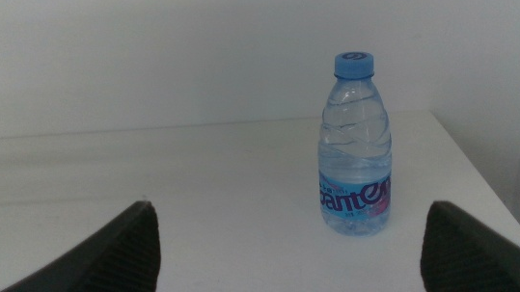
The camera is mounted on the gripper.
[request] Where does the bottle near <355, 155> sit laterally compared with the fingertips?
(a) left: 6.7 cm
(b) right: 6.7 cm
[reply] b
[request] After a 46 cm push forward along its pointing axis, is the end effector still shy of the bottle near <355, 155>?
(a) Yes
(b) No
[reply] b
